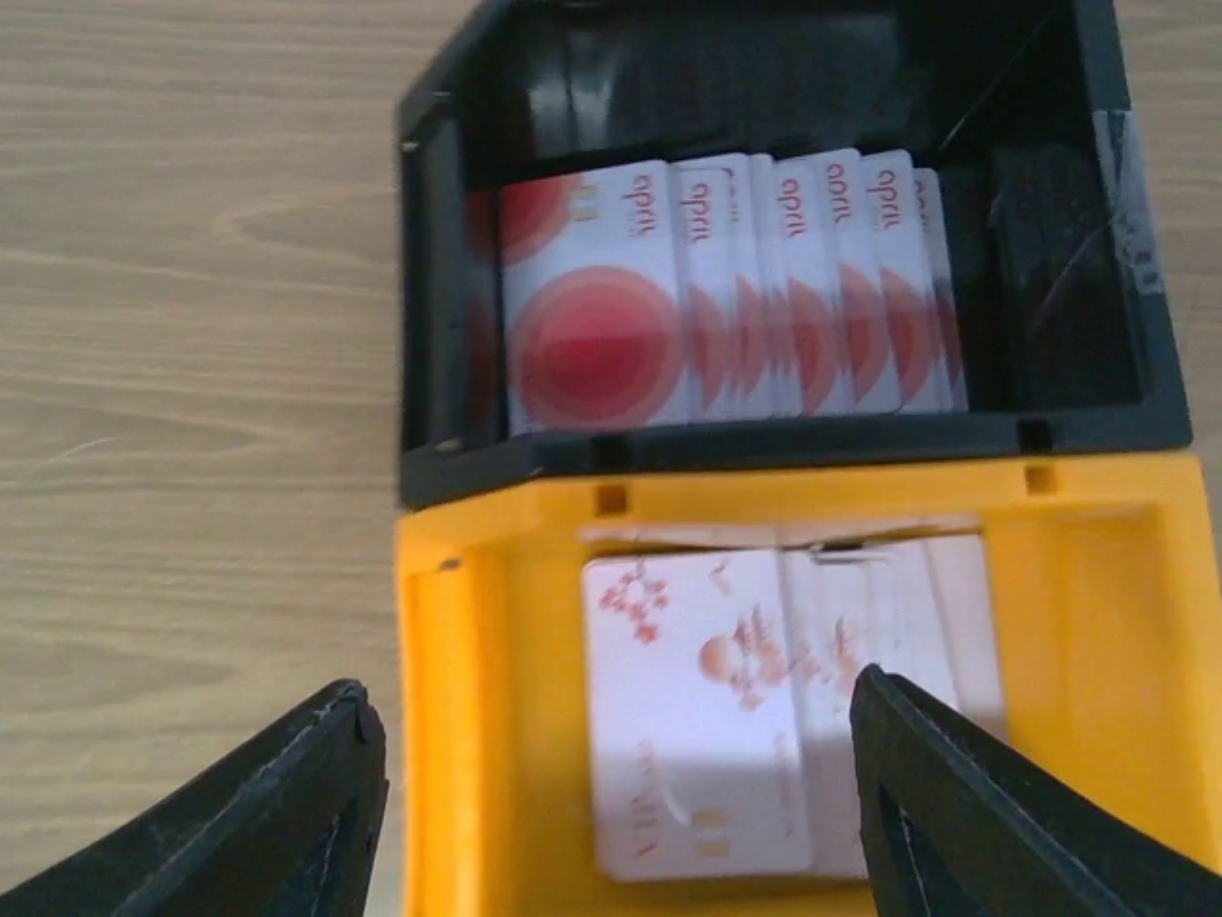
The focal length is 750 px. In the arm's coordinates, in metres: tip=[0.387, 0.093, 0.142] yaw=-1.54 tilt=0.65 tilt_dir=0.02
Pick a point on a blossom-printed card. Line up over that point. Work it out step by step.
Blossom-printed card: at (690, 667)
Where the gripper would land: (614, 661)
Offset right in the image: about 0.021 m
Offset up in the image: about -0.002 m
Image right, in the arm's axes = (cos(yaw), sin(yaw)) = (cos(-1.54), sin(-1.54)) = (0.031, -1.000)
Image up, in the arm's axes = (-sin(yaw), cos(yaw)) = (1.000, 0.031)
Move = offset right * image right + offset up * image up = 0.021 * (0.031, -1.000) + (-0.002) * (1.000, 0.031) = (-0.001, -0.021) m
Target = tip + move = (0.387, 0.093) + (-0.001, -0.021) = (0.386, 0.072) m
Distance to move = sqrt((-0.001)^2 + (-0.021)^2) = 0.021 m
Lined up already (within 0.02 m)? 0.021 >= 0.02, so no
